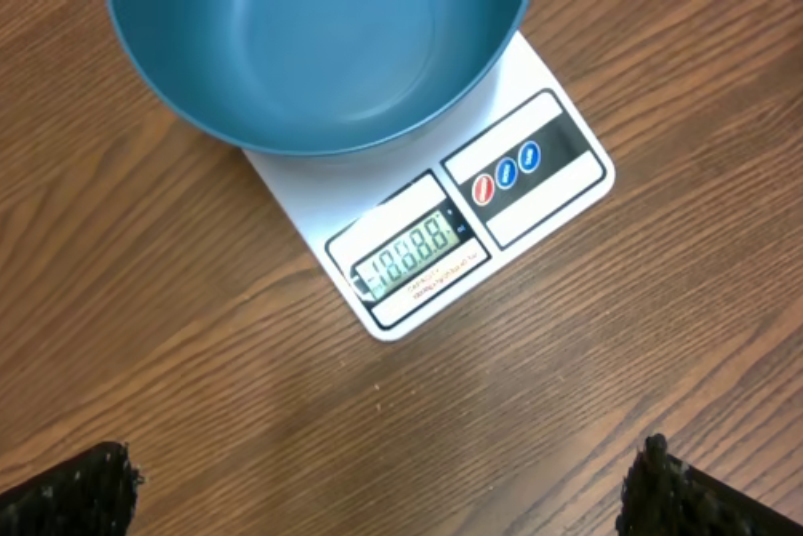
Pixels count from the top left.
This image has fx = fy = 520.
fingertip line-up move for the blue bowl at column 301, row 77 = left by 4.3 centimetres, up by 5.3 centimetres
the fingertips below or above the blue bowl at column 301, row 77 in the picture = below
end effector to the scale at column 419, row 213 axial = 18.5 centimetres
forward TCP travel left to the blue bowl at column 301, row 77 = 21.2 centimetres
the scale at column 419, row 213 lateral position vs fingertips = right by 1.7 centimetres
